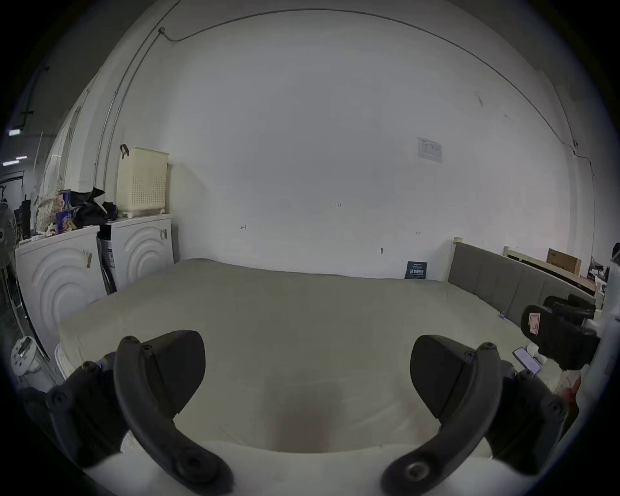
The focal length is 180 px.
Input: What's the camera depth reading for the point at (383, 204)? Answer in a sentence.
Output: From where the picture was taken, the point at (383, 204) is about 114.9 cm away.
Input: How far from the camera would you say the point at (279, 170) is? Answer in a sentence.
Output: The point at (279, 170) lies at roughly 114.1 cm from the camera.
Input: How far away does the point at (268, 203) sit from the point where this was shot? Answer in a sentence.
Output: The distance from the camera to the point at (268, 203) is 118.7 cm.
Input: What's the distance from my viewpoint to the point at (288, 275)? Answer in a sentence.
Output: The point at (288, 275) is at a depth of 111.4 cm.
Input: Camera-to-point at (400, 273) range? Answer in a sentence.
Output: Relative to the camera, the point at (400, 273) sits at a depth of 123.1 cm.
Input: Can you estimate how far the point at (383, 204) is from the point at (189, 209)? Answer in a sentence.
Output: The real-world distance between the point at (189, 209) and the point at (383, 204) is approximately 145.0 cm.
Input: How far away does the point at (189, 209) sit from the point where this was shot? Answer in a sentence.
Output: Looking through the camera, the point at (189, 209) is about 122.4 cm away.
